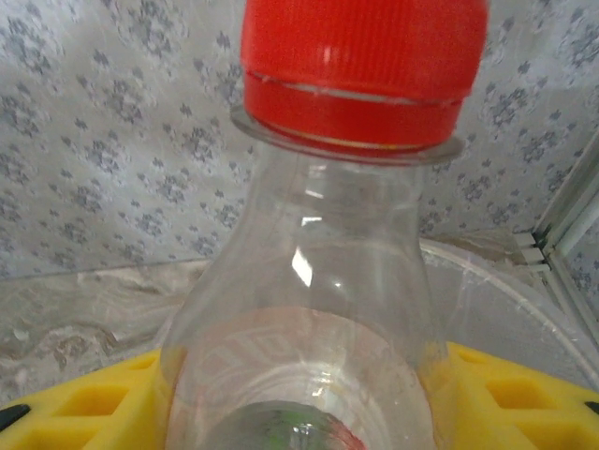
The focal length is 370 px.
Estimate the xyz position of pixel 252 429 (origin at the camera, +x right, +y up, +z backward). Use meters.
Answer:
(-0.009, -0.040, -0.071)

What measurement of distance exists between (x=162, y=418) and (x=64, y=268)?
0.649 metres

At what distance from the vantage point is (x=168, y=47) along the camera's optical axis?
33.1cm

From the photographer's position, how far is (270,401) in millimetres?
72

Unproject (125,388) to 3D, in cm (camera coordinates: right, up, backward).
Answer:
(-3.4, -3.2, -7.0)

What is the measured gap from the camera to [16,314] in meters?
0.572

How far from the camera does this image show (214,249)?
1.908 ft

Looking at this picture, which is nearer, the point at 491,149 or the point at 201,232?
the point at 491,149

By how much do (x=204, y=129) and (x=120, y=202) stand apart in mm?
175

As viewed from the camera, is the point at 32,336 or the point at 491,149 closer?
the point at 491,149

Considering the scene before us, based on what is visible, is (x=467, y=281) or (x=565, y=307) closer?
(x=467, y=281)

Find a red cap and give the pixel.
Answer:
[363,55]

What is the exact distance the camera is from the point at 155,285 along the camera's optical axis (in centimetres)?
57.7

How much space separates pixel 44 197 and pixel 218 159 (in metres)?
0.241

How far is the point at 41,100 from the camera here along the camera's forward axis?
365 mm

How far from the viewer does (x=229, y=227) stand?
53.9 centimetres

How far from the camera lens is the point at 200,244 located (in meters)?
0.569

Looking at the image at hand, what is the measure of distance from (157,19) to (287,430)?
1.139 ft

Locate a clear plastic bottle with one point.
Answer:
(318,310)
